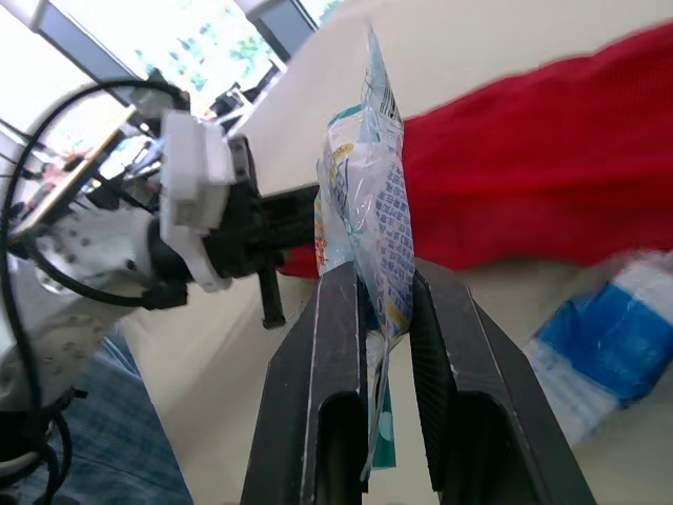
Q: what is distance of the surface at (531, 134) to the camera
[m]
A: 0.239
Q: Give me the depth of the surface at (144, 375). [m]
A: 0.403
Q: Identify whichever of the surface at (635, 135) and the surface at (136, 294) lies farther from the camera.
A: surface at (136, 294)
